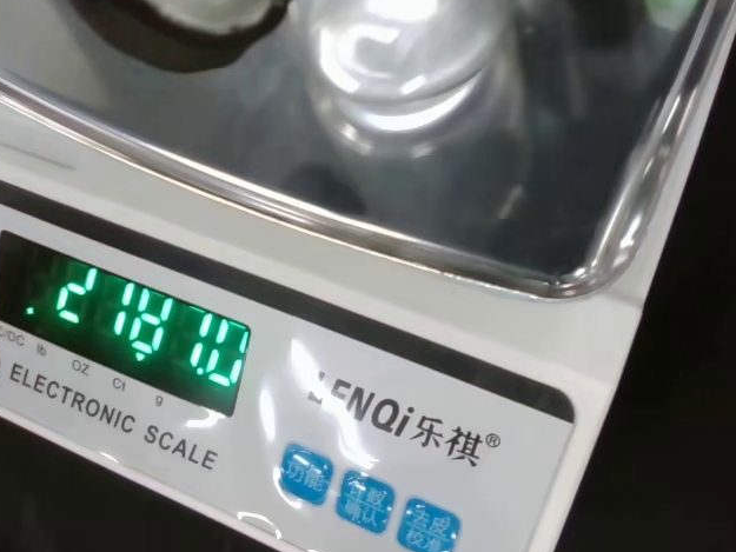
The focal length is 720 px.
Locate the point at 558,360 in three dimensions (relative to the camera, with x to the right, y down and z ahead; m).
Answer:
(0.040, 0.018, 0.151)

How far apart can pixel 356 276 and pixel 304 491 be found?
0.056 metres

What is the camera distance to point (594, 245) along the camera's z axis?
0.462 ft

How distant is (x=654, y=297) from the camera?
0.677 ft

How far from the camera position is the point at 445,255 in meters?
0.143

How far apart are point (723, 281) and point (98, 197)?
171 mm

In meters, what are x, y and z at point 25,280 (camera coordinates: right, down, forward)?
(-0.092, 0.001, 0.195)

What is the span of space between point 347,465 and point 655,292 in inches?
4.02

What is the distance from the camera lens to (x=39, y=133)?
0.187m

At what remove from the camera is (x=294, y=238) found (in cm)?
16.7

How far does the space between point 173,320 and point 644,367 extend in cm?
12.8

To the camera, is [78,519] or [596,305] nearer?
[596,305]

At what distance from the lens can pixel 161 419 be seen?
0.188m

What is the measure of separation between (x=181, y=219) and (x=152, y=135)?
2.1 cm

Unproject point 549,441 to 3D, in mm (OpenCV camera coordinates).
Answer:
(39, 36, 154)

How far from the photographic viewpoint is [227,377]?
7.06 inches

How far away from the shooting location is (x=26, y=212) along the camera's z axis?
0.190 metres

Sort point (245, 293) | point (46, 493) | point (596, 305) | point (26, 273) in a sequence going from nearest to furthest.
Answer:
point (596, 305)
point (245, 293)
point (26, 273)
point (46, 493)

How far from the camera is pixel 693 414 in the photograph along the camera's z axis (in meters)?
0.196

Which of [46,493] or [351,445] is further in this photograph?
[46,493]

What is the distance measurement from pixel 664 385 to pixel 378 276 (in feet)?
0.305

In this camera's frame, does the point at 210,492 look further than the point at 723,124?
No

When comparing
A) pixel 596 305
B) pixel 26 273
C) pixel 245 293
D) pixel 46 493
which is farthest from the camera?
pixel 46 493
